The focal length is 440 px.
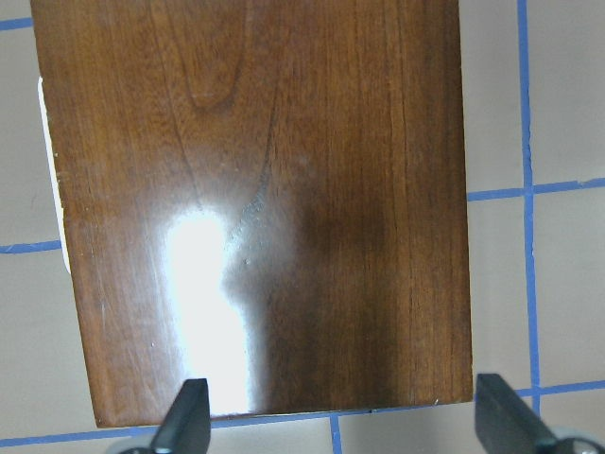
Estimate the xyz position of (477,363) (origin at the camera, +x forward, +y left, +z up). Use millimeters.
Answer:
(519, -204, -160)

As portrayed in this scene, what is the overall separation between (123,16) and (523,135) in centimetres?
41.6

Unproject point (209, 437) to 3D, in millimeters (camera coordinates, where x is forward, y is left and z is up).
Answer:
(148, 32, -71)

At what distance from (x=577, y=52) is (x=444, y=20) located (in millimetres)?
307

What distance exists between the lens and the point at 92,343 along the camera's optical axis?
291mm

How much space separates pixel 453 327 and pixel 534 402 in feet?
1.08

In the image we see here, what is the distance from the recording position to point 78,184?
0.909ft

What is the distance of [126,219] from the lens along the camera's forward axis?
0.918 ft

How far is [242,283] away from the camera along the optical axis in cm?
28.5

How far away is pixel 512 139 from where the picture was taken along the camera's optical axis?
1.595 ft

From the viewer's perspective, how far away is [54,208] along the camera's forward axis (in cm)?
49.6

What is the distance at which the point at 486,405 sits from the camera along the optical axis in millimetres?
137

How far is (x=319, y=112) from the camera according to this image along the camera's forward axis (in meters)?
0.27

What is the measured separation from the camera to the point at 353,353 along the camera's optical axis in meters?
0.29

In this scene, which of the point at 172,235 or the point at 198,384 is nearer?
the point at 198,384

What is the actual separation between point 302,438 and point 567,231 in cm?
39.3

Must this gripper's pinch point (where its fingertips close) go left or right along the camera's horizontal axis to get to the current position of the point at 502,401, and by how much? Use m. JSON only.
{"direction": "right", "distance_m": 0.044}

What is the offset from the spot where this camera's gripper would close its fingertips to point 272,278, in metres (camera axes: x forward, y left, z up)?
(0.125, 0.033, 0.025)

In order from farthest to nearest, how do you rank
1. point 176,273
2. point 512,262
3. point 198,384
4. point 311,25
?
point 512,262
point 176,273
point 311,25
point 198,384

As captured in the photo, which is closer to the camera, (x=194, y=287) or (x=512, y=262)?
(x=194, y=287)

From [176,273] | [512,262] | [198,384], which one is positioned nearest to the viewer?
[198,384]

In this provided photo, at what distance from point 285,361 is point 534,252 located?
13.84 inches

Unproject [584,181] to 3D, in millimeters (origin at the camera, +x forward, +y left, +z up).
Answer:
(491, -314, 54)

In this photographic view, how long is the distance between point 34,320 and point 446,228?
481 mm

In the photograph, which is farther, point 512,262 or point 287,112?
point 512,262

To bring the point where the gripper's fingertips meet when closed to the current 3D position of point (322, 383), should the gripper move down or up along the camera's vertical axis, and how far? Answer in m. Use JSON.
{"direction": "down", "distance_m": 0.047}

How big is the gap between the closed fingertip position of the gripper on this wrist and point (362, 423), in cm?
40.9
